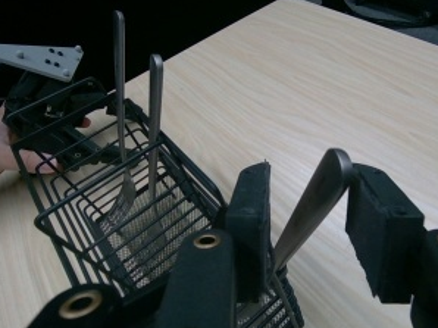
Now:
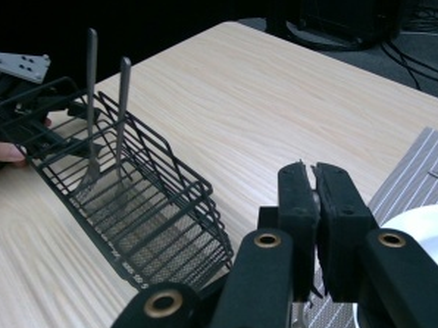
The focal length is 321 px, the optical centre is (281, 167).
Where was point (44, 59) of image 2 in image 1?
[76, 51]
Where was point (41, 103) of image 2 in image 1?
[76, 103]
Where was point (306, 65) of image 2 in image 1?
[385, 48]
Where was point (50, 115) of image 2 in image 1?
[90, 114]
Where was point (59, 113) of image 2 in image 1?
[99, 112]
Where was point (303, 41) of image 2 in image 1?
[362, 18]
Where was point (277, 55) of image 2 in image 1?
[346, 36]
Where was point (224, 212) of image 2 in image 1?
hidden
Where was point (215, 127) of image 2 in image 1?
[273, 130]
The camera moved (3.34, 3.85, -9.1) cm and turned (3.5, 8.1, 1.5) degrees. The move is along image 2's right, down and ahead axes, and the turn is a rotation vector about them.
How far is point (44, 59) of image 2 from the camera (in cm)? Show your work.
Match in image 1: (76, 51)
Lens distortion: small
Without the rotation = (76, 51) rotated by (-3.5, -8.1, -1.5) degrees = (8, 68)
Parallax in x = 8 − 44 = -36 px
Pixels from centre = 8 − 281 = -273 px
Depth = (focal length × move right − pixels from centre × move ahead) / parallax = (321 × 3.34 − (-273) × (-9.1)) / (-36) = (1072.14 − 2484.3) / (-36) = -1412.16 / (-36) = 39.2 cm
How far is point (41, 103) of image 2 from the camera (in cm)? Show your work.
Match in image 1: (76, 103)
Lens distortion: small
Without the rotation = (76, 103) rotated by (-3.5, -8.1, -1.5) degrees = (6, 124)
Parallax in x = 6 − 41 = -35 px
Pixels from centre = 6 − 281 = -275 px
Depth = (focal length × move right − pixels from centre × move ahead) / parallax = (321 × 3.34 − (-275) × (-9.1)) / (-35) = (1072.14 − 2502.5) / (-35) = -1430.36 / (-35) = 40.9 cm
